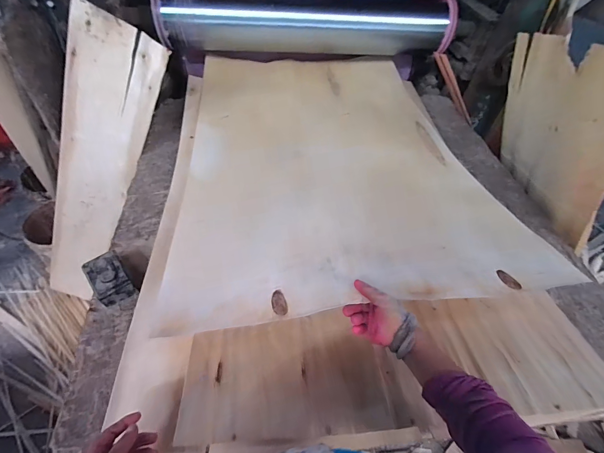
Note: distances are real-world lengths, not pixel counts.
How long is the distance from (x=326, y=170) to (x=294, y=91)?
46.0 centimetres

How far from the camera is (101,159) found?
1.07m

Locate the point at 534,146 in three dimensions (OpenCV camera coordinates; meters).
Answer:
(0.758, -0.261, 0.971)

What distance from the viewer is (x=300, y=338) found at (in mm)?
576

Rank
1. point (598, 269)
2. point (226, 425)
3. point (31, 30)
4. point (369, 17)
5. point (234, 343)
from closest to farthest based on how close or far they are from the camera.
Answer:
point (226, 425), point (234, 343), point (31, 30), point (369, 17), point (598, 269)

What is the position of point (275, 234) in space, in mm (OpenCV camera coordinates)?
(-63, 20, 695)

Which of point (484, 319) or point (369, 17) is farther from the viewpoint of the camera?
point (369, 17)

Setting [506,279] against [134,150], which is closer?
[506,279]

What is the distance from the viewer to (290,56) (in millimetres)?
1315

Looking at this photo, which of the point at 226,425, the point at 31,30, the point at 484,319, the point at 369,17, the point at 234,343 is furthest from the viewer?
the point at 369,17

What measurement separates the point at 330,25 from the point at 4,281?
6.581ft

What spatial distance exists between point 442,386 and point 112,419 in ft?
1.66

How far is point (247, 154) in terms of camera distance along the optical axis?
102.0 cm

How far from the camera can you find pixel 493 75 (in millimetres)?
1167

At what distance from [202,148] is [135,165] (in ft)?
0.82

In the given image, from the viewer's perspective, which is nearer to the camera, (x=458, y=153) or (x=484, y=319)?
(x=484, y=319)

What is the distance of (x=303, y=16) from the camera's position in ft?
3.97

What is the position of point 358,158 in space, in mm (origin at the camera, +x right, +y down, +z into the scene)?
(192, -232, 1017)

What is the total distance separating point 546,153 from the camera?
920 mm

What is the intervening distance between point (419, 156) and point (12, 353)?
188.1 cm

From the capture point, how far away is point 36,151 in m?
1.10

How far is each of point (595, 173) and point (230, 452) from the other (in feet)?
3.31

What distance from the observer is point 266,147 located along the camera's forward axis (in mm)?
1055
